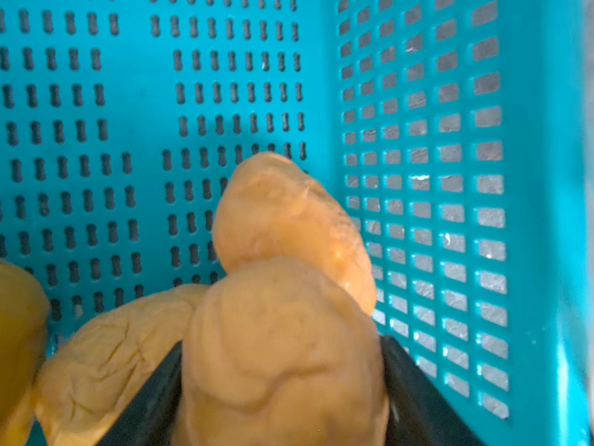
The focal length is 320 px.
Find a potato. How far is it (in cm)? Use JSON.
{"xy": [279, 215], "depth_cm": 12.7}
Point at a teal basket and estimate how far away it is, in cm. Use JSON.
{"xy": [76, 47], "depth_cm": 14.5}
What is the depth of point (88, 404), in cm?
10.6
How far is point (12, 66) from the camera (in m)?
0.138
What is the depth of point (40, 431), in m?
0.125
